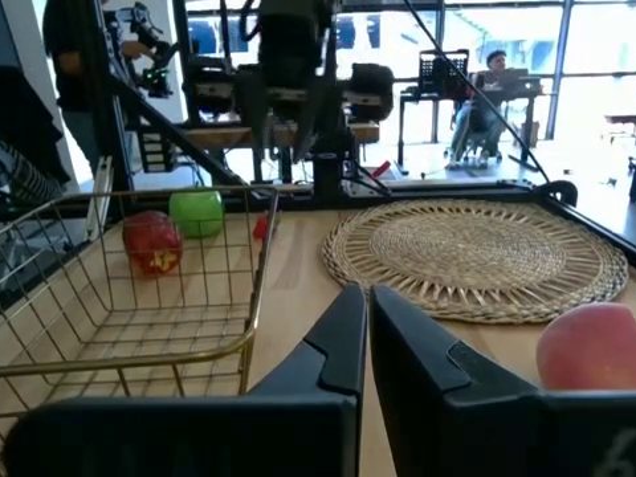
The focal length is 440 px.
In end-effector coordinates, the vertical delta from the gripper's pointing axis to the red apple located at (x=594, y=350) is 10.8 cm down.
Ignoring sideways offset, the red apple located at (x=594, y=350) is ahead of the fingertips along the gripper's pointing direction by 14.1 cm.
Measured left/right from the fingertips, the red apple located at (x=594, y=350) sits 16.1 cm right.
